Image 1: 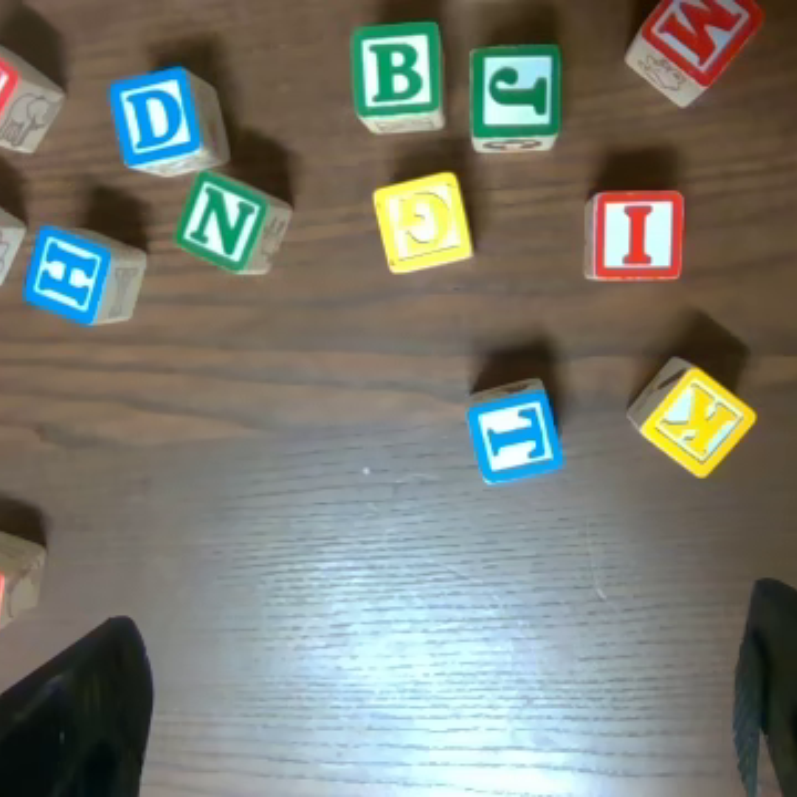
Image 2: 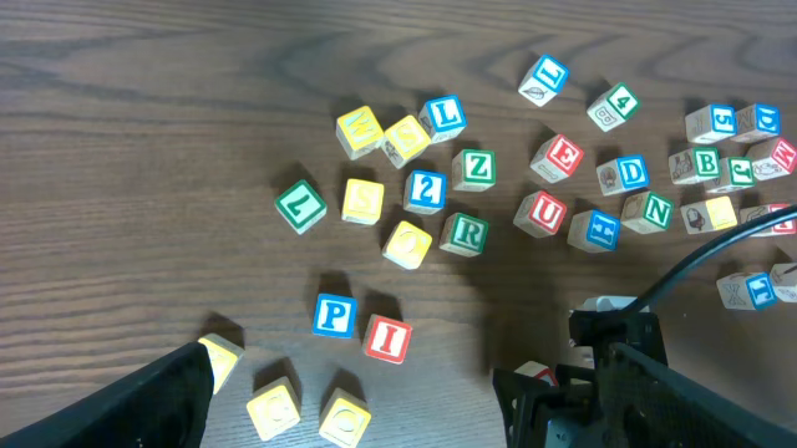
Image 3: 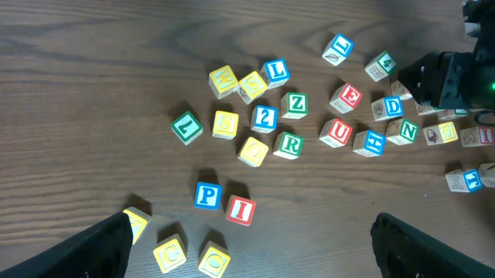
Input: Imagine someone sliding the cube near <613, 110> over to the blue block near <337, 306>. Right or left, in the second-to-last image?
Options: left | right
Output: left
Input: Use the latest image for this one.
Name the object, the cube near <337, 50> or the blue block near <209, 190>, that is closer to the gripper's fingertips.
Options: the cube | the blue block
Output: the blue block
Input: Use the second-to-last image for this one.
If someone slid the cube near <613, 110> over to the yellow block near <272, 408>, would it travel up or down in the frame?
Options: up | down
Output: down
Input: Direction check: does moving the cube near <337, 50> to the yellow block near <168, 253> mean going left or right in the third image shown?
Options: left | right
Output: left
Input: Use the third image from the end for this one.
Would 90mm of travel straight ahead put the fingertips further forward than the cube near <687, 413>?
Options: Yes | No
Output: No
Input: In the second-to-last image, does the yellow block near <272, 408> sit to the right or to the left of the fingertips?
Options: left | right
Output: left
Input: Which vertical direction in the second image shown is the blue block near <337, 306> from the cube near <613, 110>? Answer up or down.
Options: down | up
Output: down
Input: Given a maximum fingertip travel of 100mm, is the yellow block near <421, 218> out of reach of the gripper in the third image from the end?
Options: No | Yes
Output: Yes
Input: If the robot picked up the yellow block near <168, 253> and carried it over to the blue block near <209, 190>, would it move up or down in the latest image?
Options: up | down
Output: up
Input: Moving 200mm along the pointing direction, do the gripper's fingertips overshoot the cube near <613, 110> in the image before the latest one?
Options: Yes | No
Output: No
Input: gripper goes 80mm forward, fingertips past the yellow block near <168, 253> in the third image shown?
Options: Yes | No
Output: No
